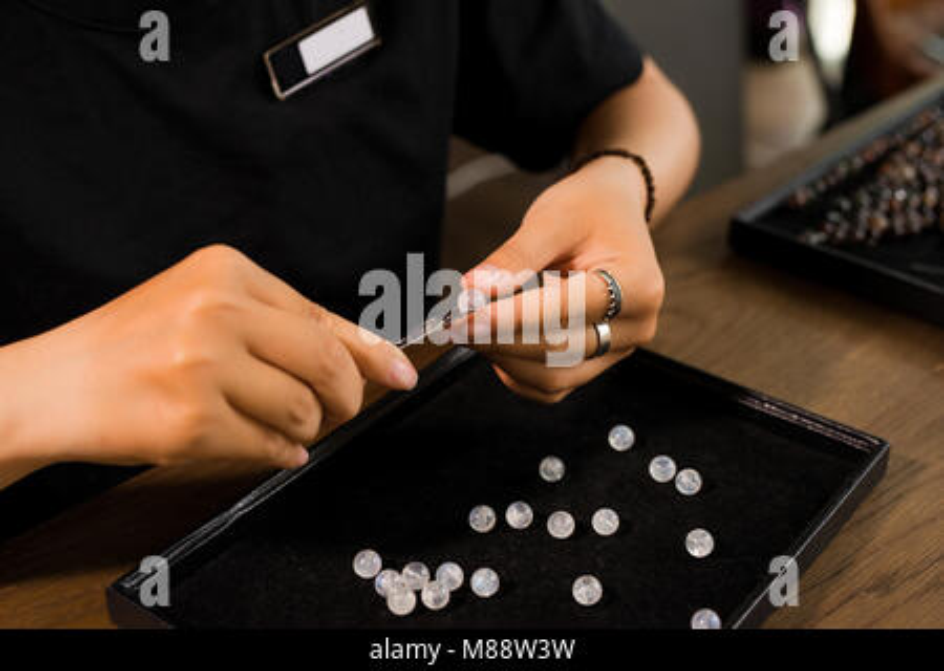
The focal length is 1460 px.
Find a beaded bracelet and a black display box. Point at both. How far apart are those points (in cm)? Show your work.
Beaded bracelet: pixel (628, 158), depth ≈ 78.7 cm
Black display box: pixel (498, 464), depth ≈ 67.1 cm
Difference in the image plane ≈ 17.1 cm
Depth difference = 78.7 - 67.1 = 11.6 cm
Distance = √(difference in the image plane² + depth difference²) = √(17.1² + 11.6²) = 20.7 cm
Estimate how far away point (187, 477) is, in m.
0.677
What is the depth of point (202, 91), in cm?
71.0
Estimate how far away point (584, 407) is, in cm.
69.9
